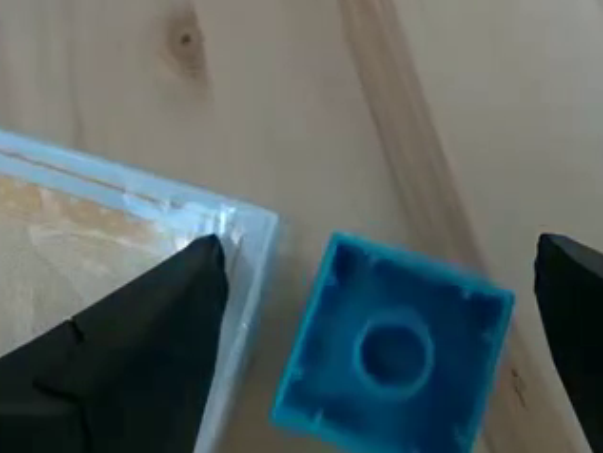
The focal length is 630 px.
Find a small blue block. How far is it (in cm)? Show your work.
Pixel: (385, 387)
Opposite edges: (302, 326), (489, 390)
Size in pixels = √((489 − 302)² + (390 − 326)²) = 198 px
Actual size ≈ 3.4 cm
Distance from the camera = focal length × actual size / size in pixels = 630 × 3.4 / 198 = 10.8 cm
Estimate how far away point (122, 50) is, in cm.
14.3
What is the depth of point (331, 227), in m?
0.134
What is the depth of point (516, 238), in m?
0.132
